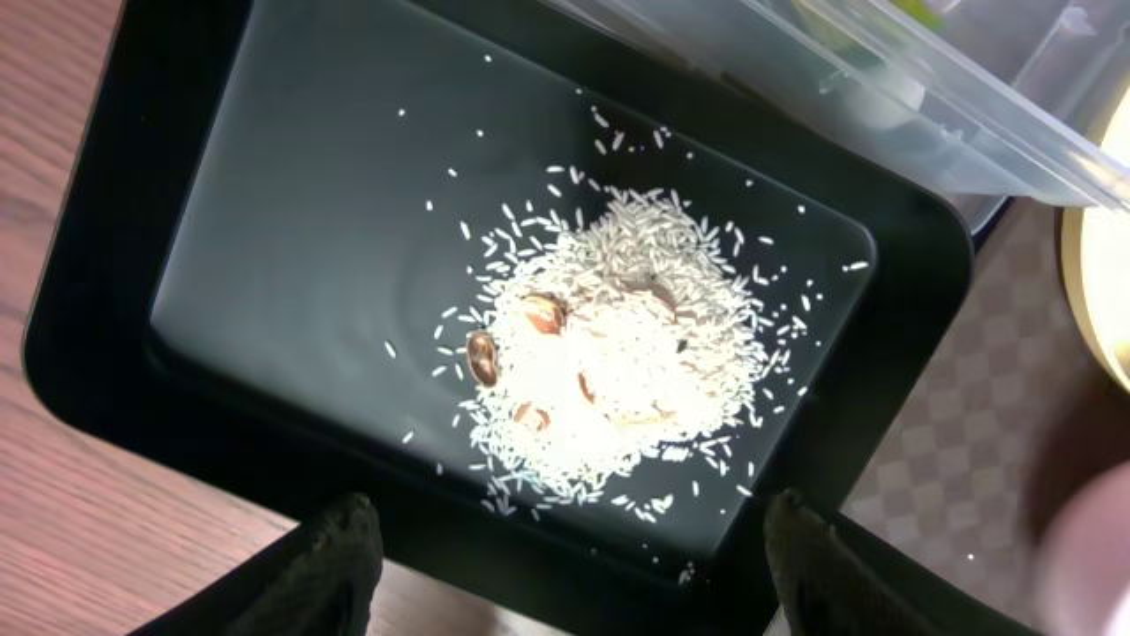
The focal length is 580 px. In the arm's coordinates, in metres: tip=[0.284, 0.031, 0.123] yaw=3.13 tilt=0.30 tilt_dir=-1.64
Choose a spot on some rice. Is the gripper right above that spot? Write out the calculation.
Rice: pixel (608, 361)
Spot straight below the gripper: (561, 356)
Error right in the picture ≈ 0.018 m
Error up in the picture ≈ -0.001 m
Picture right, in the arm's axes = (cos(yaw), sin(yaw)) = (cos(3.13), sin(3.13)) = (-1.000, 0.012)
Picture up, in the arm's axes = (-sin(yaw), cos(yaw)) = (-0.012, -1.000)
Move = error right × picture right + error up × picture up = 0.018 × (-1.000, 0.012) + (-0.001) × (-0.012, -1.000) = (-0.018, 0.001) m
New position = tip + move = (0.284, 0.031) + (-0.018, 0.001) = (0.266, 0.032) m
Distance to move = √((-0.018)² + 0.001²) = 0.018 m
Lined up (within 0.02 m)? 0.018 < 0.02, so yes
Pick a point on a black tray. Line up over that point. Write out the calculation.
Black tray: pixel (106, 265)
Spot straight below the gripper: (561, 356)
Error right in the picture ≈ -0.159 m
Error up in the picture ≈ 0.034 m
Picture right, in the arm's axes = (cos(yaw), sin(yaw)) = (cos(3.13), sin(3.13)) = (-1.000, 0.012)
Picture up, in the arm's axes = (-sin(yaw), cos(yaw)) = (-0.012, -1.000)
Move = error right × picture right + error up × picture up = -0.159 × (-1.000, 0.012) + 0.034 × (-0.012, -1.000) = (0.159, -0.036) m
New position = tip + move = (0.284, 0.031) + (0.159, -0.036) = (0.443, -0.005) m
Distance to move = √(0.159² + (-0.036)²) = 0.163 m
Lined up before moving (within 0.02 m)? 0.163 ≥ 0.02, so no
